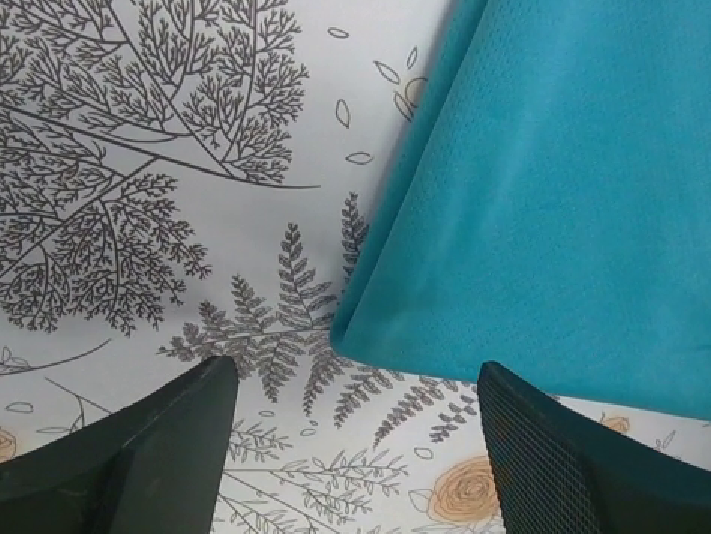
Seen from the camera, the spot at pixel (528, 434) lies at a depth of 102 millimeters.
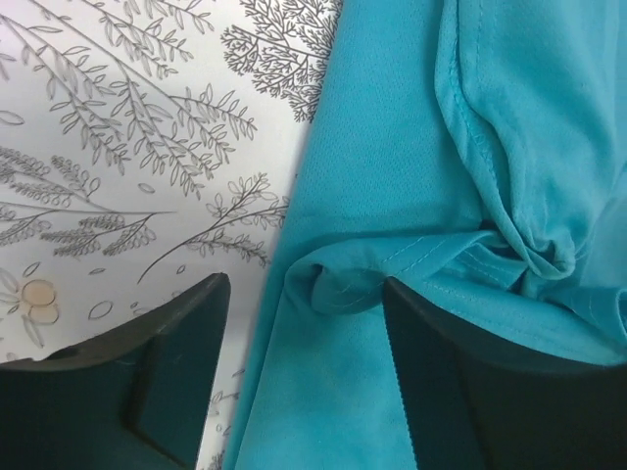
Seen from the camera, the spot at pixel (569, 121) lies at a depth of 166 millimeters.
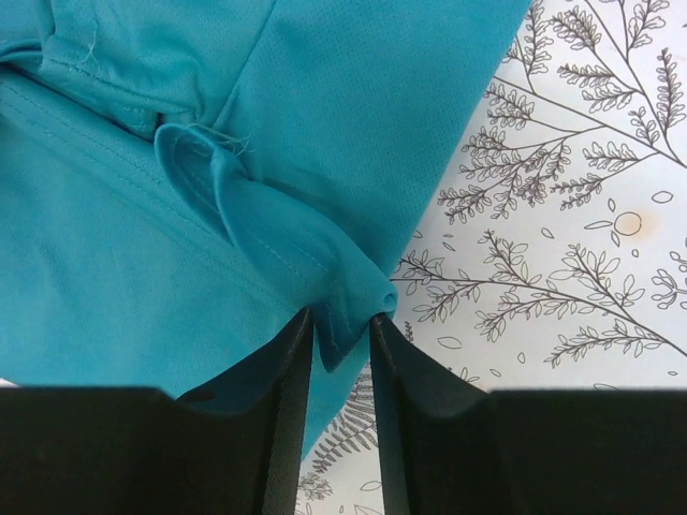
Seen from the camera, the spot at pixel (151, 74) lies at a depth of 154 millimeters.
